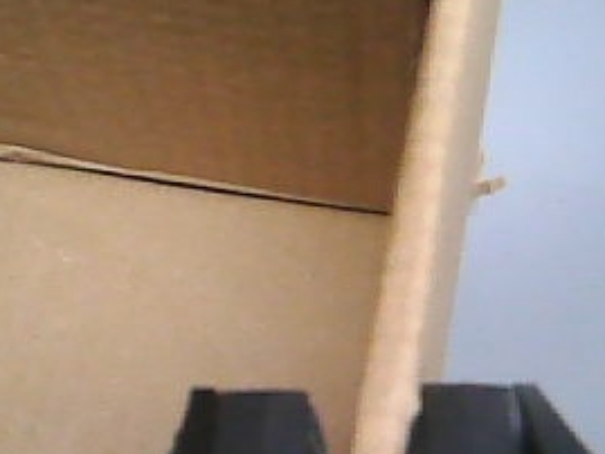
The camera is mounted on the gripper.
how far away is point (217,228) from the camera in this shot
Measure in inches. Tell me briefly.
Maybe 13.2 in.
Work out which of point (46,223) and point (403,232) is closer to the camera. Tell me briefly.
point (403,232)
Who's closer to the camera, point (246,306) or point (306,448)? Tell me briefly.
Point (306,448) is nearer the lens.
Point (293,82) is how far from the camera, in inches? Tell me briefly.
I'd estimate 10.9 in.
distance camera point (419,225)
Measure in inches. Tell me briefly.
Looks like 4.3 in.
